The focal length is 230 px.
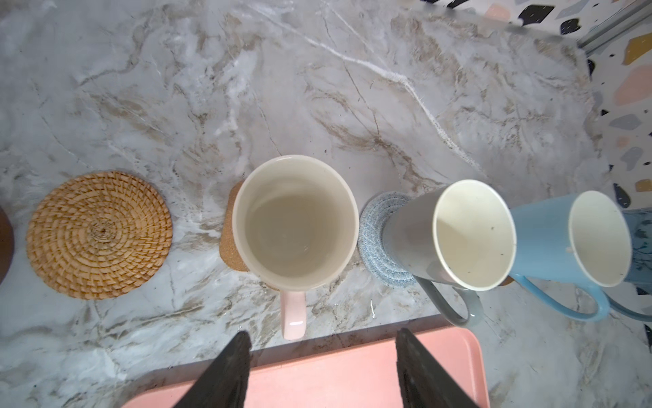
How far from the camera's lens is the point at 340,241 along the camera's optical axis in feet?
0.55

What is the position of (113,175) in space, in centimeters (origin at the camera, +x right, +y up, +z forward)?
(-19.3, 3.5, 21.3)

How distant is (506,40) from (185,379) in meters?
0.63

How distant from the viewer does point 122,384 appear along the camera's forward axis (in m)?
0.20

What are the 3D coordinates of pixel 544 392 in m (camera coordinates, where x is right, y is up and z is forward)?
(0.303, -0.224, 0.309)

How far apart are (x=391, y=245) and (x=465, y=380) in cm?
19.1

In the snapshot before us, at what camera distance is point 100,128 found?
22.0cm

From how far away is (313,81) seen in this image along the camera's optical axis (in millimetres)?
285

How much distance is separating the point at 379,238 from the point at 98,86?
0.33 m

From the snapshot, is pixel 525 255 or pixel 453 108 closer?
pixel 525 255

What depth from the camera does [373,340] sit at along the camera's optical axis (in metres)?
0.26

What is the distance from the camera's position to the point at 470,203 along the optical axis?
0.20 meters

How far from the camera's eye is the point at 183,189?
231 mm

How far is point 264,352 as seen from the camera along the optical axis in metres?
0.23

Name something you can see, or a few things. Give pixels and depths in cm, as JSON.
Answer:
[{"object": "rattan round", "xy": [98, 235], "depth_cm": 20.4}]

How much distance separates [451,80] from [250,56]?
0.949 ft

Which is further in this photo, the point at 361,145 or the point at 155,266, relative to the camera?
the point at 361,145

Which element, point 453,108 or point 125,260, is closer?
point 125,260
